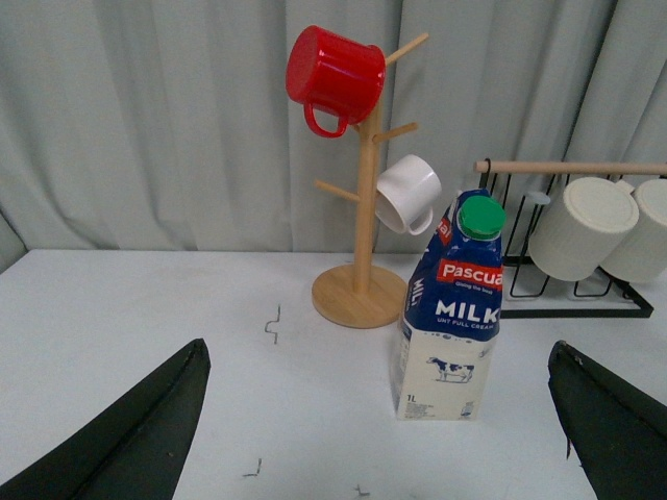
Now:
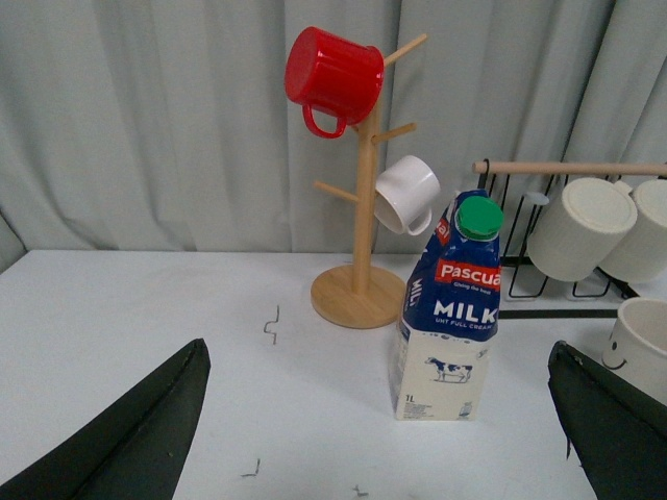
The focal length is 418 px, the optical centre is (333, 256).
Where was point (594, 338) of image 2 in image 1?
[595, 337]
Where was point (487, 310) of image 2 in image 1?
[489, 310]
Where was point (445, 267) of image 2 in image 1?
[447, 266]
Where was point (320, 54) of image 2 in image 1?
[321, 53]
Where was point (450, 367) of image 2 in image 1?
[452, 366]
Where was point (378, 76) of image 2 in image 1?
[380, 75]
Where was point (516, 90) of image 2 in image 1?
[517, 89]
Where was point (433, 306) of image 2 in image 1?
[434, 306]
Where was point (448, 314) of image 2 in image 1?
[450, 313]
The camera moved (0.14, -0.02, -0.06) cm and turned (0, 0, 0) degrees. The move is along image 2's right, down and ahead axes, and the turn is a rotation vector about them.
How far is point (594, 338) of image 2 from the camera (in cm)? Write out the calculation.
Same point in image 1: (595, 337)
Lens distortion: small
Without the rotation = (595, 337) rotated by (0, 0, 0) degrees = (595, 337)
Shift in x = 595 - 594 = 1 px, too small to triangulate
Depth: about 48.9 cm
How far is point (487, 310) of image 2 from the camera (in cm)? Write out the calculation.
Same point in image 1: (489, 310)
Lens distortion: small
Without the rotation = (489, 310) rotated by (0, 0, 0) degrees = (489, 310)
Shift in x = 489 - 487 = 2 px, too small to triangulate
Depth: about 30.3 cm
